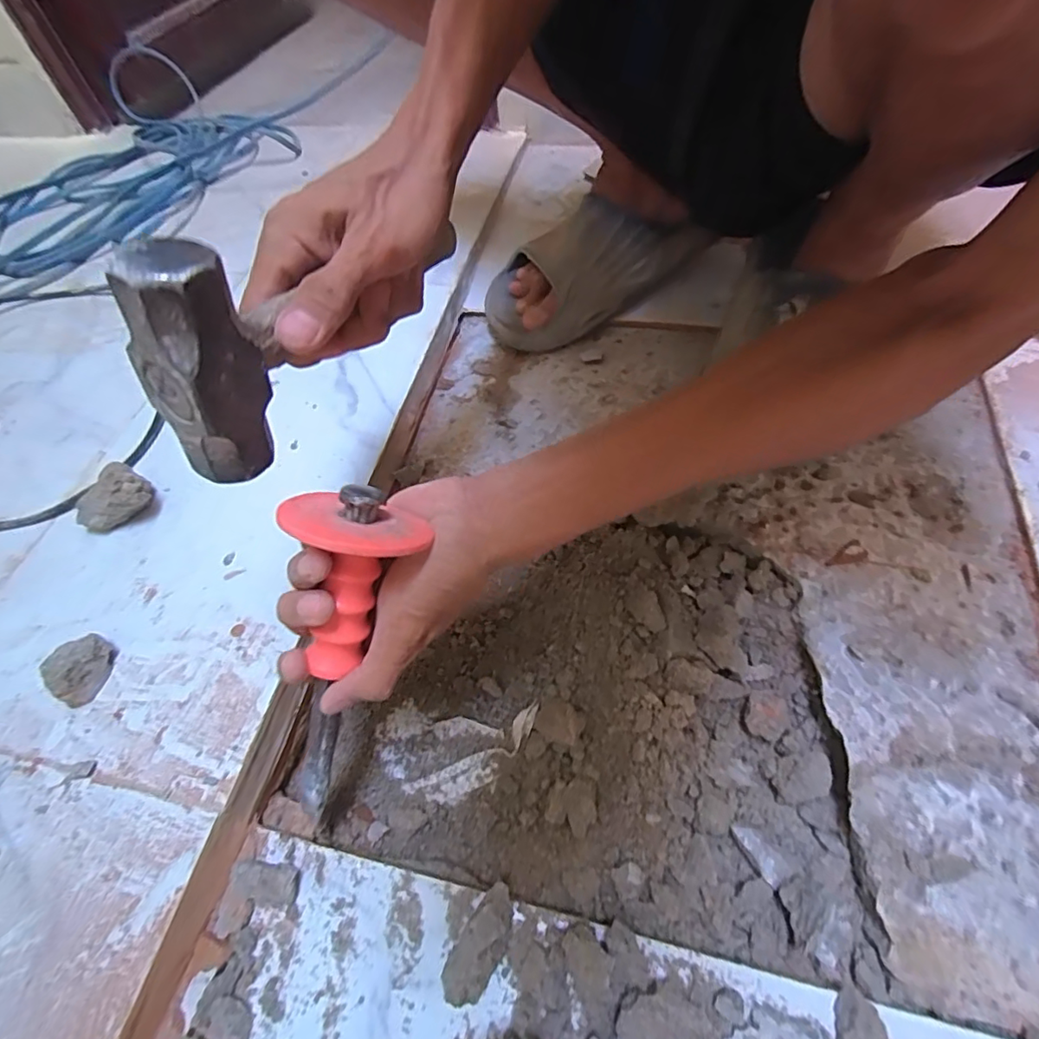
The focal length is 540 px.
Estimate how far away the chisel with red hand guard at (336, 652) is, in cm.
29.9
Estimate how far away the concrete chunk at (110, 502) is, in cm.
42.3
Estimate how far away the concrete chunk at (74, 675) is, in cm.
35.8
